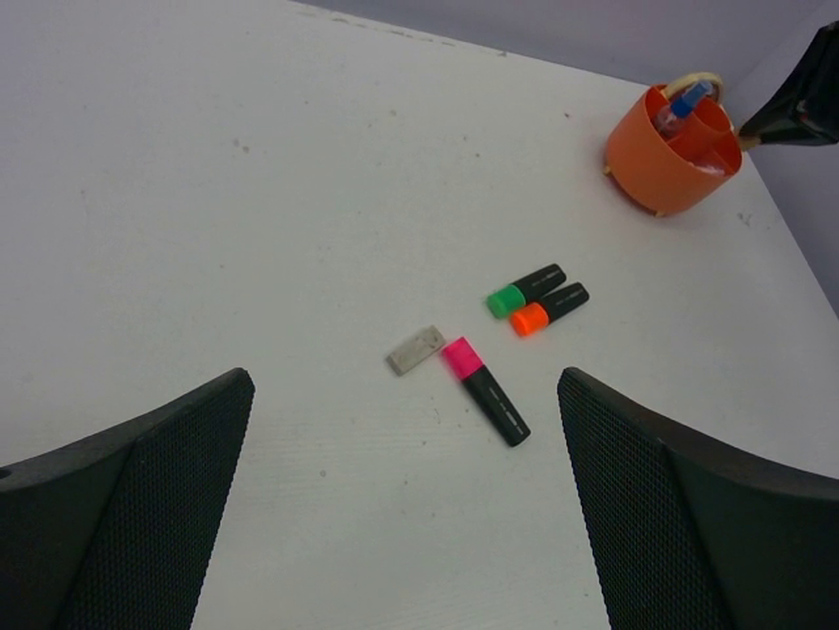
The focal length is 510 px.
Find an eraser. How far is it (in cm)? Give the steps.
Location: (417, 351)
Endpoints: (390, 368), (440, 333)
Apparent size = √((440 - 390)² + (368 - 333)²) = 61 px
True size ≈ 5.6 cm
Distance from the camera = focal length × true size / apparent size = 510 × 5.6 / 61 = 46.8 cm
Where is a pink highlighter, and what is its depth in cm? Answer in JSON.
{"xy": [483, 390], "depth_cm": 44.4}
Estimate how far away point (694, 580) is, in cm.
7.5
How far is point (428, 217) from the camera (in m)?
0.53
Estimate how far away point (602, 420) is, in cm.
11.4
